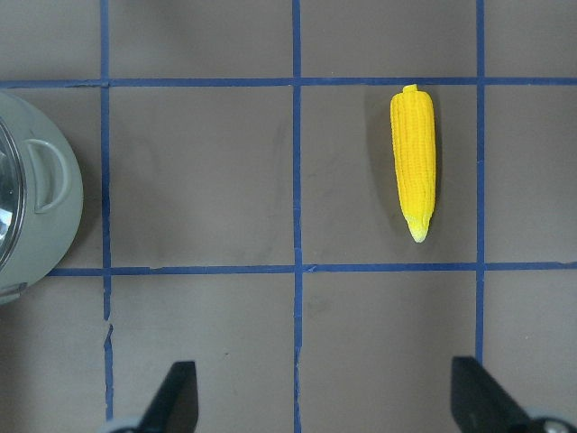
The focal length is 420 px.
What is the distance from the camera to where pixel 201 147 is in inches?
21.00

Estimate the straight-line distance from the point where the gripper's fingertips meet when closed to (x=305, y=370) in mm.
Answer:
409

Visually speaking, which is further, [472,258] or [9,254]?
[472,258]

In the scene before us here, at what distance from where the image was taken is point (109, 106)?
1.736 ft

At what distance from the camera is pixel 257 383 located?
0.545m

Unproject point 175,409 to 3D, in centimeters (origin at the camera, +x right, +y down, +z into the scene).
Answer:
(-3.3, 5.5, 11.9)

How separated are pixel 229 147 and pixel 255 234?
4.59 inches

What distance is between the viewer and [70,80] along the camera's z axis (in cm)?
52.7

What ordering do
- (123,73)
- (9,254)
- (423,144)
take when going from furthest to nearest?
1. (123,73)
2. (423,144)
3. (9,254)

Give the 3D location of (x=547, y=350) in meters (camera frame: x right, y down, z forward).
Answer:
(0.341, 0.175, 0.550)

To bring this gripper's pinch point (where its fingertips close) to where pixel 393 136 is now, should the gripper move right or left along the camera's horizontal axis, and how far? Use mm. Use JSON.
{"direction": "right", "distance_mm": 115}

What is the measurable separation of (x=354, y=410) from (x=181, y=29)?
21.20 inches

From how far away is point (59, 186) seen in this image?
17.01 inches

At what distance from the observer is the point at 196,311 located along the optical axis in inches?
21.28

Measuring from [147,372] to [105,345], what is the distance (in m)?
0.065

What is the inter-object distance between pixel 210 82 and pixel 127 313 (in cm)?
31.4

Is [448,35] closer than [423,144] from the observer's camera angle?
No

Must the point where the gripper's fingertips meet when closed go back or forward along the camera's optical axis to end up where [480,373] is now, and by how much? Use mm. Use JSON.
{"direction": "back", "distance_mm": 31}

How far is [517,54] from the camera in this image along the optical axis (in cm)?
53.6

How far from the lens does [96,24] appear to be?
52.4 cm

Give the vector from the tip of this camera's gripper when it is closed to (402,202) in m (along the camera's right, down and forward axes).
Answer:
(0.126, -0.077, 0.354)

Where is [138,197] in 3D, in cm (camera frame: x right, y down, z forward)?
(-19.3, -2.7, 53.4)

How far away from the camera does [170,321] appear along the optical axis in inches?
21.28

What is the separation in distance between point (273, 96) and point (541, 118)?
13.67 inches

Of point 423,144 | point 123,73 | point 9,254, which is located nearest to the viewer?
point 9,254

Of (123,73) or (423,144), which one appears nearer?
(423,144)

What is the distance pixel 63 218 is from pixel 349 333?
1.205 feet
